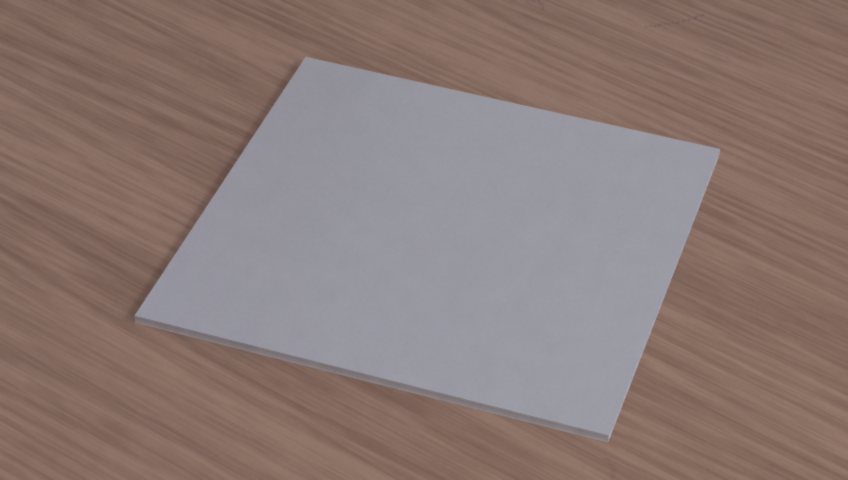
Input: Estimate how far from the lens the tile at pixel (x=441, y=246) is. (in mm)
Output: 515
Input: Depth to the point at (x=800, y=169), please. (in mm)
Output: 546
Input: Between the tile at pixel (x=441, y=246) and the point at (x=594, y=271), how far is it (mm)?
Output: 34
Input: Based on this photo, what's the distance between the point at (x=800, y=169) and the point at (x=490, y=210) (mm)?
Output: 76
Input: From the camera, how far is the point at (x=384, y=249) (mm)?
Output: 513
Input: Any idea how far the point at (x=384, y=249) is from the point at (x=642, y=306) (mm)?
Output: 58
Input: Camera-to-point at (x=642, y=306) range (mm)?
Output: 502
